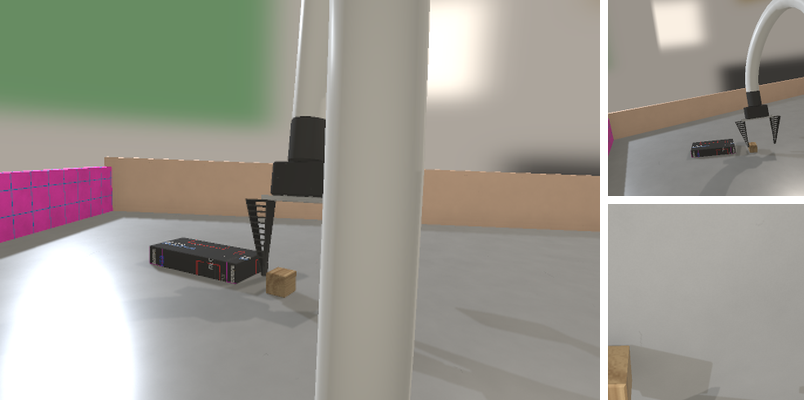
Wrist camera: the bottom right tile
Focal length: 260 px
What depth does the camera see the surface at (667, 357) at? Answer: 14.3 cm.
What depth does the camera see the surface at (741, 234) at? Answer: 11.2 cm.
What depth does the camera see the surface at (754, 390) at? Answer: 17.2 cm.
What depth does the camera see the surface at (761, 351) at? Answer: 15.3 cm.
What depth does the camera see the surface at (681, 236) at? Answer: 10.7 cm.
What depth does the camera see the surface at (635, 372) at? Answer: 14.5 cm.
